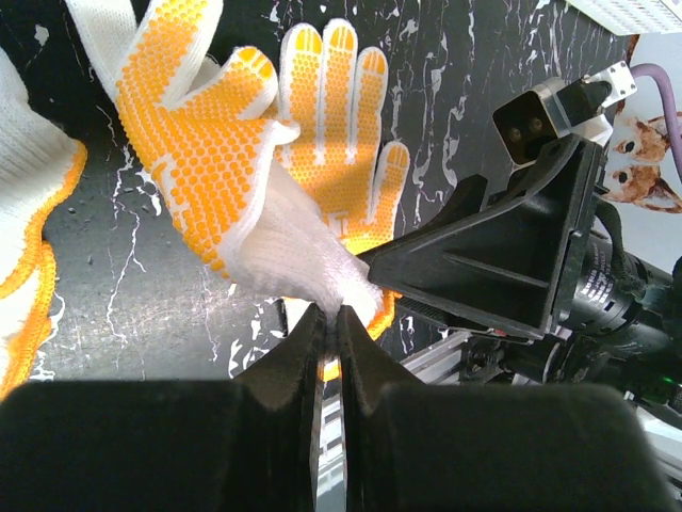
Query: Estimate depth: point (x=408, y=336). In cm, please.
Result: 40.4
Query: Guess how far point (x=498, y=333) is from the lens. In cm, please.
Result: 22.9
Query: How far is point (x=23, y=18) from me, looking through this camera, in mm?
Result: 171
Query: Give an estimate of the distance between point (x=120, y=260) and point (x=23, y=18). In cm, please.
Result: 11.2
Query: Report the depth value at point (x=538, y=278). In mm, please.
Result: 191
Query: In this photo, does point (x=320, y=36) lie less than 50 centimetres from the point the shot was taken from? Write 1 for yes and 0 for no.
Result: 1
